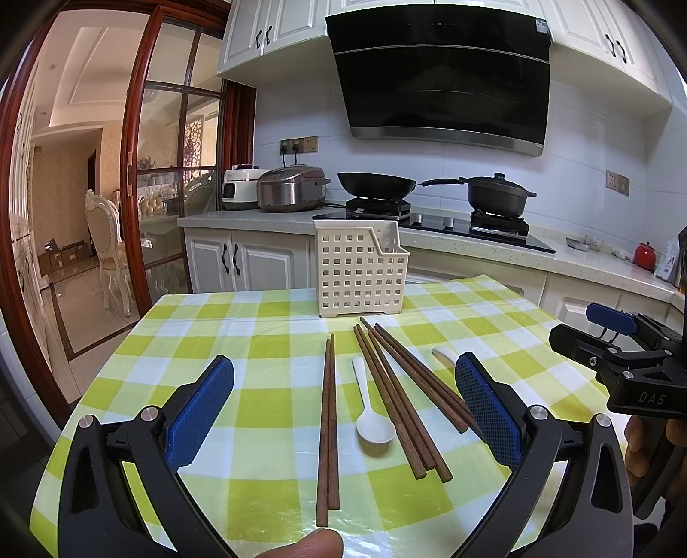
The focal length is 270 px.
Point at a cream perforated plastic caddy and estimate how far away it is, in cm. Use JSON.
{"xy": [360, 268], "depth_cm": 40.1}
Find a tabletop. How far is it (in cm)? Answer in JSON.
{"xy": [266, 365], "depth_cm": 30.3}
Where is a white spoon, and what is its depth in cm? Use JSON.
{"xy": [371, 412], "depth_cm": 23.7}
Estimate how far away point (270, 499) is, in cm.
14.3
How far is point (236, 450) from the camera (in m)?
0.183
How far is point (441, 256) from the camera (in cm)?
67.9
